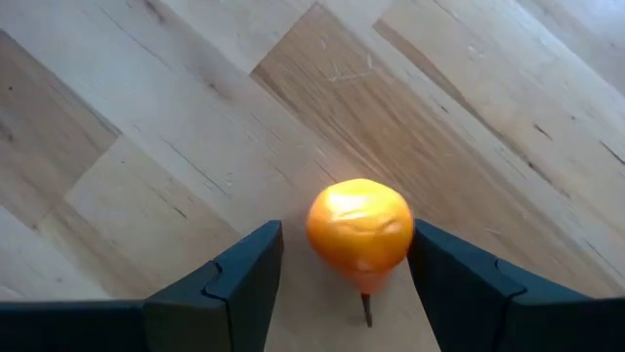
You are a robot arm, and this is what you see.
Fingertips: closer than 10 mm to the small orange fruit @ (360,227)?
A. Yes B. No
B.
